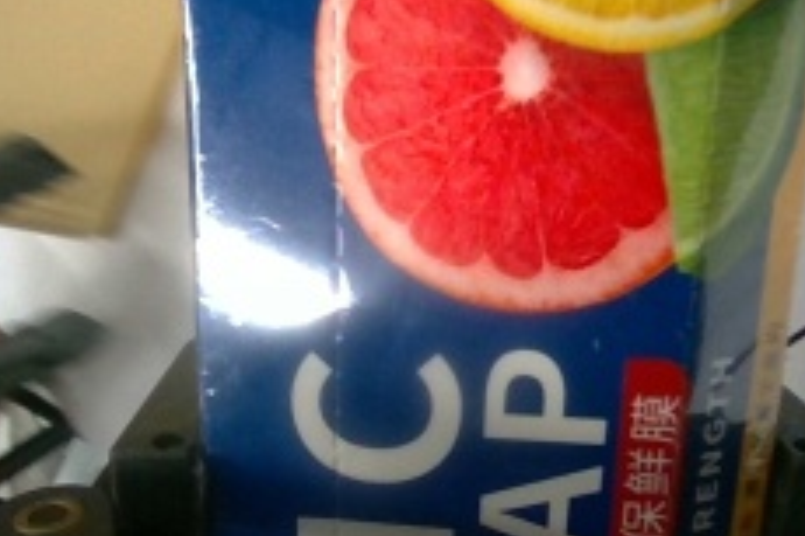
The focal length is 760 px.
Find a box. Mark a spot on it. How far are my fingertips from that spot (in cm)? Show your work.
Where the fingertips would meet: at (436, 390), depth ≈ 11.2 cm
Box: at (498, 166), depth ≈ 6.3 cm
Forward = object depth − fingertip depth = 6.3 − 11.2 = -4.9 cm
Right of the fingertips ≈ 0.1 cm
Down from the fingertips ≈ -2.1 cm
Distance = √(forward² + right² + down²) = √((-4.9)² + 0.1² + (-2.1)²) = 5.3 cm
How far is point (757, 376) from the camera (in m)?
0.067
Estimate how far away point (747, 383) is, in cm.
6.7
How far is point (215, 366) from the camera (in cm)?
7.1
